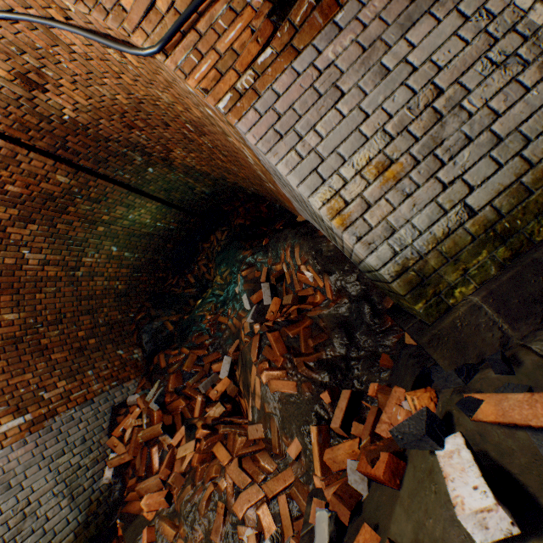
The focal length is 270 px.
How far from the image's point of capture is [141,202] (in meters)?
5.20

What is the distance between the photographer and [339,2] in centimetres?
149

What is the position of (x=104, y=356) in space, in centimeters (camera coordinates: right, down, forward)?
(-319, 163, 520)

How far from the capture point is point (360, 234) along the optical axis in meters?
1.47

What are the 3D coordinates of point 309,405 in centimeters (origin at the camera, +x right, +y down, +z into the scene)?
(32, 115, 232)

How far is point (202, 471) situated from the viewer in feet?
8.64

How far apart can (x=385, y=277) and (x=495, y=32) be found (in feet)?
4.23

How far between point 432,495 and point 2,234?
5.37 meters

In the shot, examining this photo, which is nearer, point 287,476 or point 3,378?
point 287,476

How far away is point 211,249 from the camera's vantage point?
6.80 meters

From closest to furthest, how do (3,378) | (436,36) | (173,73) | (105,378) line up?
1. (436,36)
2. (173,73)
3. (3,378)
4. (105,378)

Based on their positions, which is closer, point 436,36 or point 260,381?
point 436,36

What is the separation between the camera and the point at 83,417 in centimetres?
424

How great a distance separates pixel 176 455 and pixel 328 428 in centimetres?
201

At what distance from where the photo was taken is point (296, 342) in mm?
2783

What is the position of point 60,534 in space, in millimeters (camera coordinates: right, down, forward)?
(-2480, 3089, 3193)

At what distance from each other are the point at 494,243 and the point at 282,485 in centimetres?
230

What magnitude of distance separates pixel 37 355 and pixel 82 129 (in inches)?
135

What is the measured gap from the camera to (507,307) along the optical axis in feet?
3.94

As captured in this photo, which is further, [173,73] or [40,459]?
[40,459]

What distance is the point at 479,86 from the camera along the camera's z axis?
1332 millimetres

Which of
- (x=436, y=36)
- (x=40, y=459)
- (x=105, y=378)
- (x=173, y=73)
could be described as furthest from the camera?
(x=105, y=378)

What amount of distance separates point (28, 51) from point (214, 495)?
4118 millimetres
